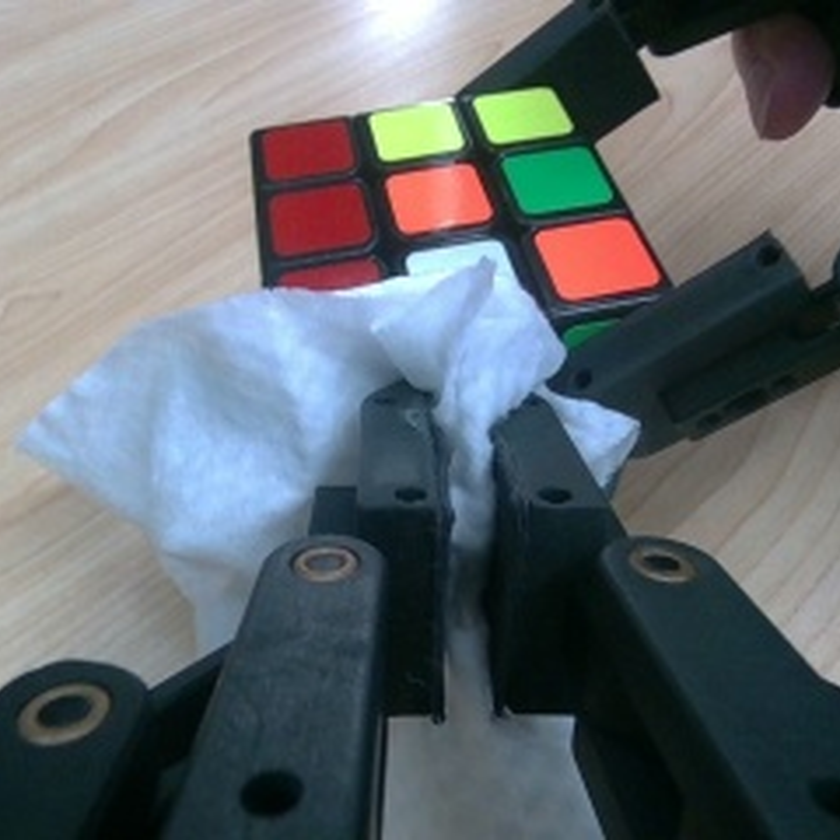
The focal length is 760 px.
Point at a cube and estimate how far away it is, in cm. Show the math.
Location: (442, 194)
Edge pixels: (262, 245), (628, 209)
Size in the image = sqrt((628 - 262)**2 + (245 - 209)**2) = 368 px
Physical size ~ 5.6 cm
Depth = focal length * physical size / size in the image = 760 * 5.6 / 368 = 11.6 cm
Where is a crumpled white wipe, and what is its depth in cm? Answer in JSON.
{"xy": [250, 411], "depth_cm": 8.7}
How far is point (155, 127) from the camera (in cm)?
26.4
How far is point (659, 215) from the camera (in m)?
0.232
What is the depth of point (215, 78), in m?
0.282
